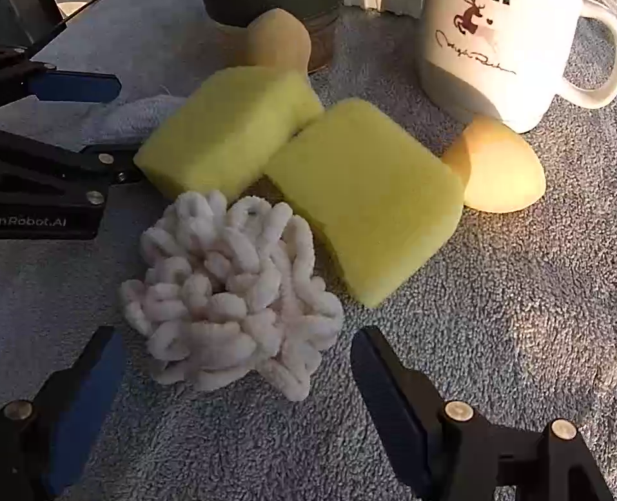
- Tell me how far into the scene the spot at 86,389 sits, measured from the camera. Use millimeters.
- Somewhere near 78 mm.
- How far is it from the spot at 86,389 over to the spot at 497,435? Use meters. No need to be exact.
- They're about 0.10 m apart.
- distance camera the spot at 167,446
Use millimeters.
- 119 mm from the camera.
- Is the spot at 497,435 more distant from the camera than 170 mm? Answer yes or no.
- no
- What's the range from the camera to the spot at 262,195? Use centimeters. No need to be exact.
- I'd estimate 15 cm.
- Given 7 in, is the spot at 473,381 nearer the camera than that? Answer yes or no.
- yes
